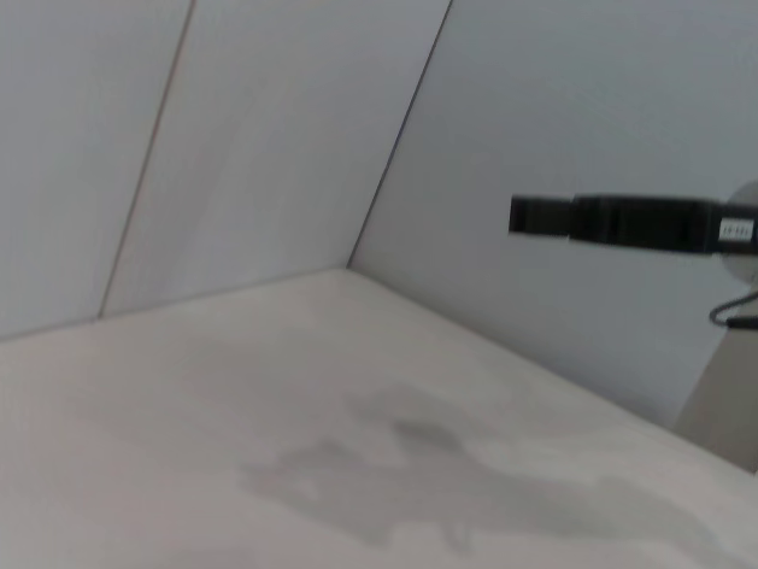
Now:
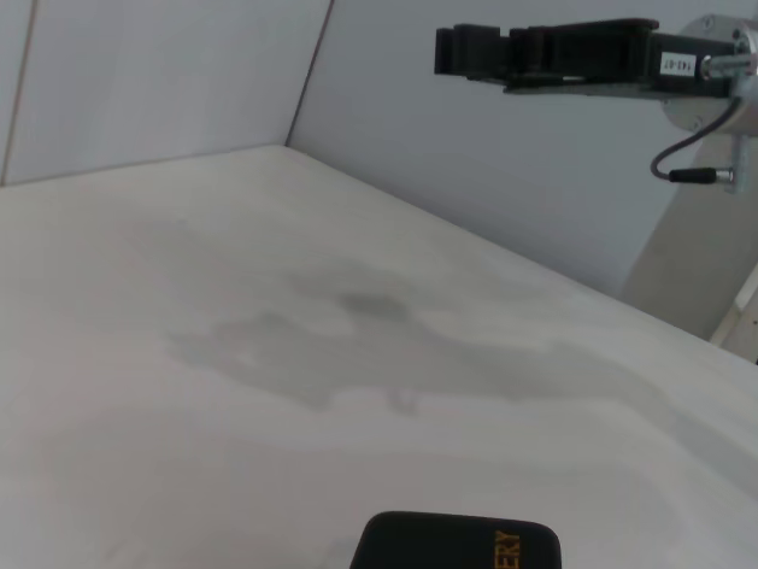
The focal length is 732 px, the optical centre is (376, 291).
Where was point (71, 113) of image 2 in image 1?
[163, 247]
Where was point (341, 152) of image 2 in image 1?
[400, 273]
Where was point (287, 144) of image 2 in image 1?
[349, 264]
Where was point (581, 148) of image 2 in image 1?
[632, 282]
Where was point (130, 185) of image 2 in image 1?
[208, 308]
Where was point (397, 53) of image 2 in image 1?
[456, 186]
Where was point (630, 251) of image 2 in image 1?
[683, 384]
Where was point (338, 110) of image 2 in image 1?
[398, 235]
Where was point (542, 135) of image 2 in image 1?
[594, 267]
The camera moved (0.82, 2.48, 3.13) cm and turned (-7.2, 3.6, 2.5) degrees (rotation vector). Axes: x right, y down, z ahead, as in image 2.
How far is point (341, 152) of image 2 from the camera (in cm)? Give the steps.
In image 1: (400, 273)
Lens distortion: small
With the camera's turn undone = (400, 273) rotated by (7.2, -3.6, -2.5) degrees = (351, 180)
Disparity in y = 180 − 152 = 28 px
Pixels from centre = 180 − 291 = -111 px
Depth = (focal length × move down − pixels from centre × move ahead) ÷ disparity = (732 × 2.48 − (-111) × 3.13) ÷ 28 = (1815.36 − (-347.43)) ÷ 28 = 2162.79 ÷ 28 = 77.2 cm
